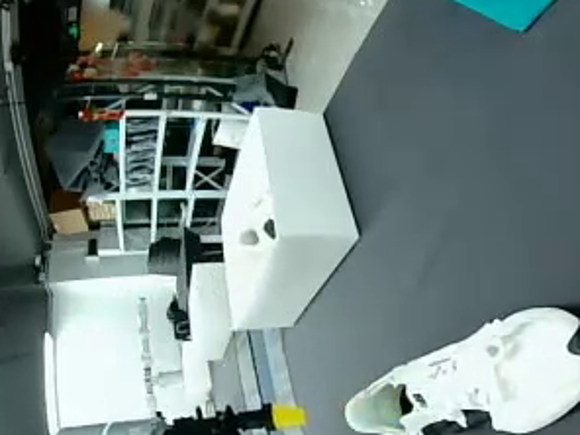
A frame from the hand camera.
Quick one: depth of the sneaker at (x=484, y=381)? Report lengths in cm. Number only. 29.3
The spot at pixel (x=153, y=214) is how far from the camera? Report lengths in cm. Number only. 459.5
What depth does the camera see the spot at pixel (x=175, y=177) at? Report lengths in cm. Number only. 459.2
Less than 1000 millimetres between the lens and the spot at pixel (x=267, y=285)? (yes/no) yes
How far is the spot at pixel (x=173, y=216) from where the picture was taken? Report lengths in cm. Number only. 499.0
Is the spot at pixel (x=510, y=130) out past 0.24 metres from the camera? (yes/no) yes
